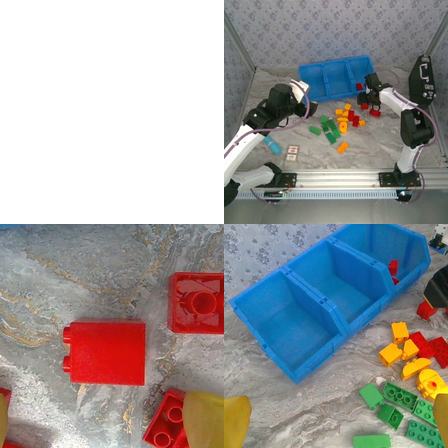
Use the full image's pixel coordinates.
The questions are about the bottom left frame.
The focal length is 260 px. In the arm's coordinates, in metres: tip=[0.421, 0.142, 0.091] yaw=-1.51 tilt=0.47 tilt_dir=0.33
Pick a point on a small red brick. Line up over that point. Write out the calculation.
Small red brick: pixel (165, 426)
Going straight down, the gripper lands at: (105, 376)
Error right in the image ≈ 0.031 m
Error up in the image ≈ -0.031 m
Image right, in the arm's axes = (cos(yaw), sin(yaw)) = (cos(-1.51), sin(-1.51)) = (0.061, -0.998)
Image up, in the arm's axes = (-sin(yaw), cos(yaw)) = (0.998, 0.061)
Move = error right × image right + error up × image up = 0.031 × (0.061, -0.998) + (-0.031) × (0.998, 0.061) = (-0.029, -0.033) m
Goal = tip + move = (0.421, 0.142) + (-0.029, -0.033) = (0.392, 0.109) m
Length of the move = √((-0.029)² + (-0.033)²) = 0.044 m
Lined up before the move (within 0.02 m)? 0.044 ≥ 0.02, so no
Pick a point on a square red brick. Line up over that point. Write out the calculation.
Square red brick: pixel (105, 353)
Going straight down, the gripper lands at: (105, 376)
Error right in the image ≈ 0.000 m
Error up in the image ≈ 0.012 m
Image right, in the arm's axes = (cos(yaw), sin(yaw)) = (cos(-1.51), sin(-1.51)) = (0.061, -0.998)
Image up, in the arm's axes = (-sin(yaw), cos(yaw)) = (0.998, 0.061)
Move = error right × image right + error up × image up = 0.000 × (0.061, -0.998) + 0.012 × (0.998, 0.061) = (0.012, 0.001) m
Goal = tip + move = (0.421, 0.142) + (0.012, 0.001) = (0.433, 0.143) m
Length of the move = √(0.012² + 0.001²) = 0.012 m
Lined up before the move (within 0.02 m)? 0.012 < 0.02, so yes
